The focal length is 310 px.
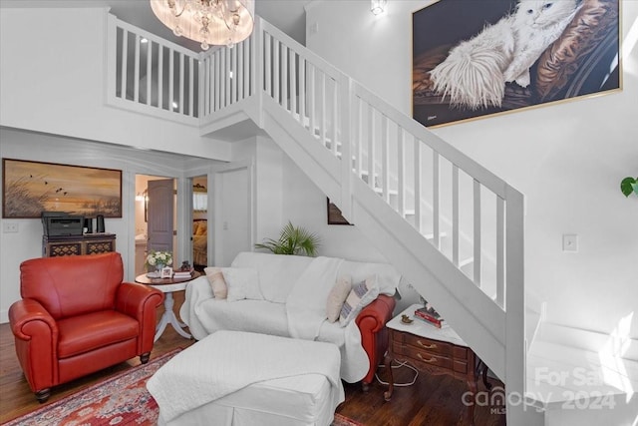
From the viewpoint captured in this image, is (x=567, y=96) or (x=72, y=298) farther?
(x=72, y=298)

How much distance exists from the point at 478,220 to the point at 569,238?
3.59 feet

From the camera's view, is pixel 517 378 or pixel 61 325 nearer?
pixel 517 378

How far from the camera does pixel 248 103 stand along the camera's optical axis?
3.29 metres

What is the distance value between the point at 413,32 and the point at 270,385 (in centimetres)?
318

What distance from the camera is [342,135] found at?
7.36ft

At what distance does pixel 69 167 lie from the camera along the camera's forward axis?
431 centimetres

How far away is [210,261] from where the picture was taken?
195 inches

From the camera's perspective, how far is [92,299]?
2.78m

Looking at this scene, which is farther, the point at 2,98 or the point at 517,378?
the point at 2,98

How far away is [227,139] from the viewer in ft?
14.1

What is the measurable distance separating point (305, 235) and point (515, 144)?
255 cm

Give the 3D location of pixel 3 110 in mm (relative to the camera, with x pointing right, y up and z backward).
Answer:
(-2644, 860, -2559)

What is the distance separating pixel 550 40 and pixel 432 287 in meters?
2.02

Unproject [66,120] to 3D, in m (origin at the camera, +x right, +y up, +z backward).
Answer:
(-2.38, 0.87, -2.88)

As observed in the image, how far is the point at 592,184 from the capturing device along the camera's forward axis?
6.75 ft

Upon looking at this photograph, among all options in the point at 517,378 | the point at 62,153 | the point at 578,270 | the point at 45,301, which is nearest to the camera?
the point at 517,378

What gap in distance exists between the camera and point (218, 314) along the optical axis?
9.64 ft

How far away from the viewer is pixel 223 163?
15.5 ft

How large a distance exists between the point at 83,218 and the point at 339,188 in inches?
149

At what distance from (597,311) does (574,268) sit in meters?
0.29

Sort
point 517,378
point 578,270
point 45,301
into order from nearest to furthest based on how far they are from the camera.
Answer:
point 517,378
point 578,270
point 45,301

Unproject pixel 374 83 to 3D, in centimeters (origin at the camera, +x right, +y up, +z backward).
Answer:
(59, 138, -325)
